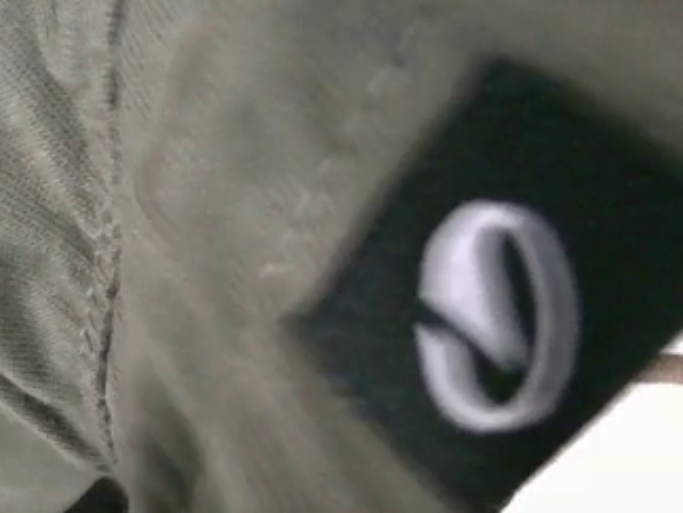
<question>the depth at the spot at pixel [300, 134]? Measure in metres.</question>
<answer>0.08 m.</answer>
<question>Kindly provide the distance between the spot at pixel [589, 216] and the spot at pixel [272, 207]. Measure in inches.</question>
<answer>1 in.</answer>
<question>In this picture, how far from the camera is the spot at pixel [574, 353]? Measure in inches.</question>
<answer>3 in.</answer>
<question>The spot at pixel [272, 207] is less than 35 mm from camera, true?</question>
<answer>No.</answer>
